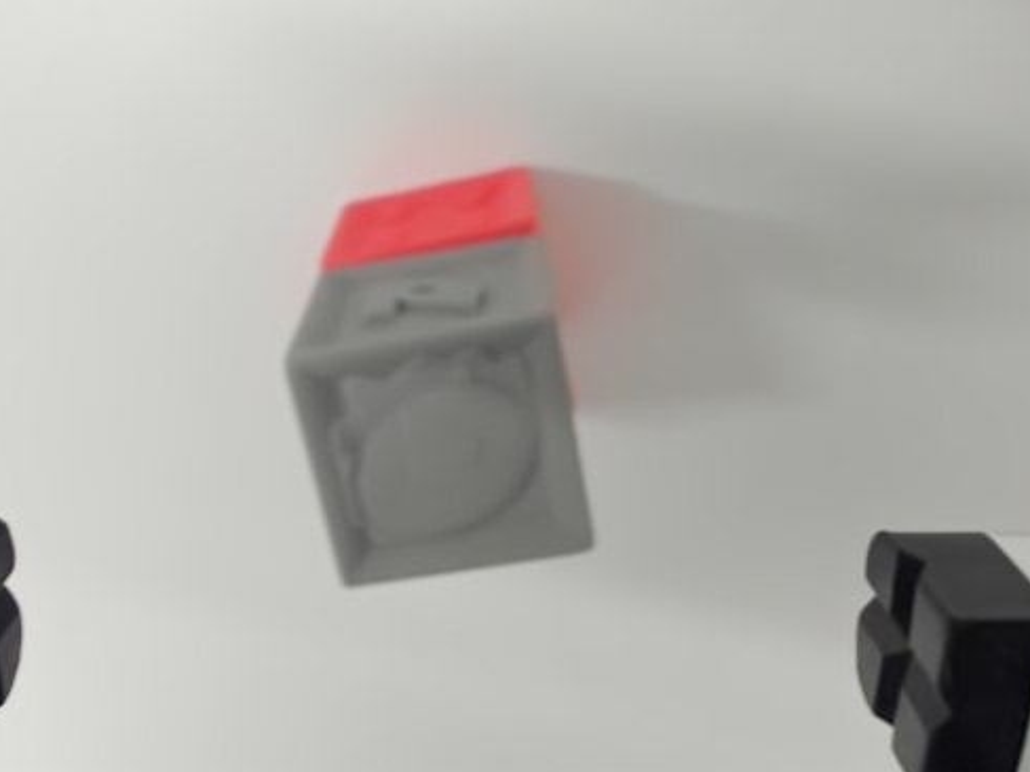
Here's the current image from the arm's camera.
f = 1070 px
**Question:** Depth of the grey cube @ (429, 376) from the viewer? Tell me briefly.
**Answer:** Depth: 21.1 cm.

**Question:** the grey cube @ (429, 376), width
Answer in a sentence.
**Answer:** I'd put it at 5.4 cm.

